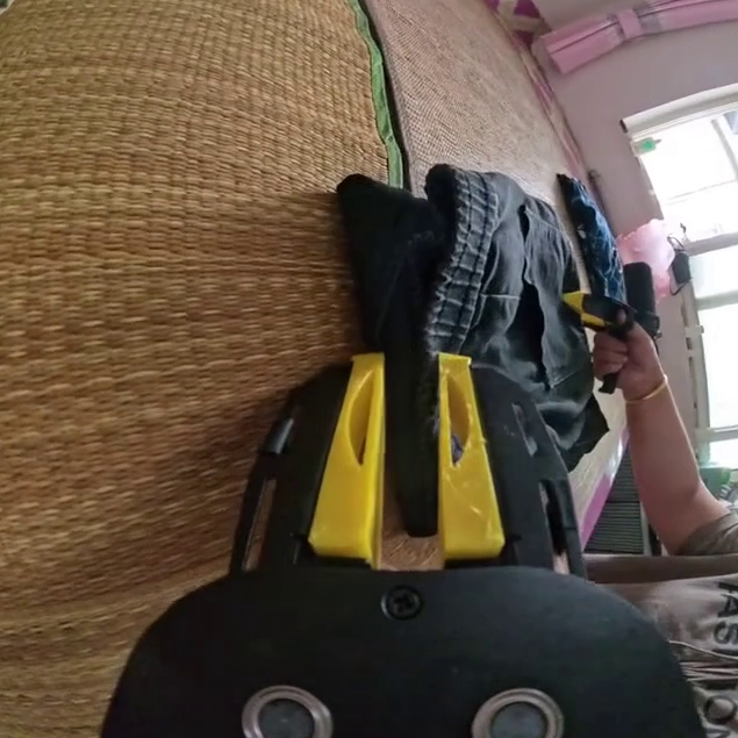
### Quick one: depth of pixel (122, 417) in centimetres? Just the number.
11.5

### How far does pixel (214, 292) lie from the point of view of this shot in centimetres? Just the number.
14.6

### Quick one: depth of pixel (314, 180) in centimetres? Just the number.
18.9

